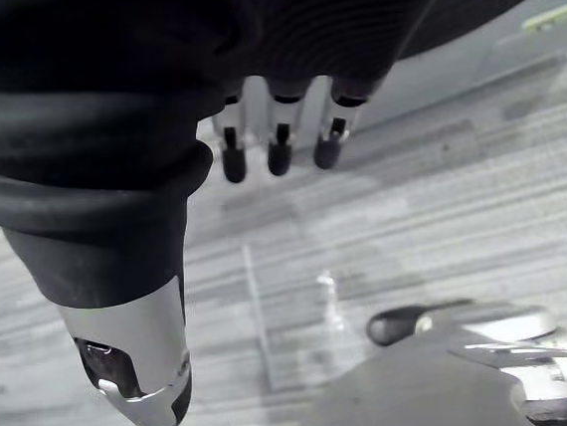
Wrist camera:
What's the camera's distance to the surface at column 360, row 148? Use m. 0.62 m
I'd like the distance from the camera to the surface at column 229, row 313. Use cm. 64 cm
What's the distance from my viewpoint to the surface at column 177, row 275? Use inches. 3 in
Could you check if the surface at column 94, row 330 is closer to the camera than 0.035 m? nope
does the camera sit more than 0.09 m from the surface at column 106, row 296 nope
